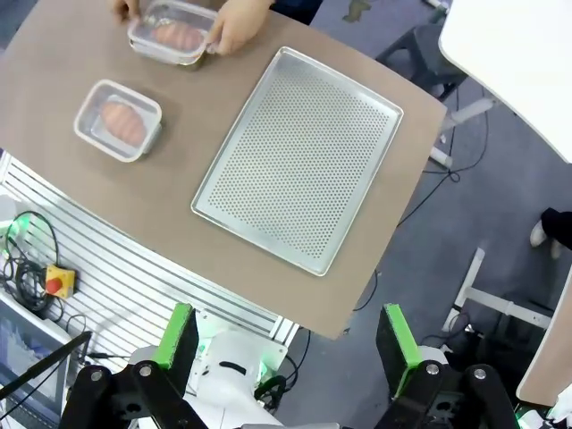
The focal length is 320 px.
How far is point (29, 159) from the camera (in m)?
0.608
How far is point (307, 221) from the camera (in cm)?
65.4
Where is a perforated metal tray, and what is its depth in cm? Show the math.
Location: (299, 155)
Opposite edges: (233, 125), (365, 194)
Size in the image = √((365 - 233)² + (194 - 125)²) = 149 px
True size ≈ 30.7 cm
Distance = focal length × true size / size in the image = 320 × 30.7 / 149 = 65.9 cm
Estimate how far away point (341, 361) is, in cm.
160.6
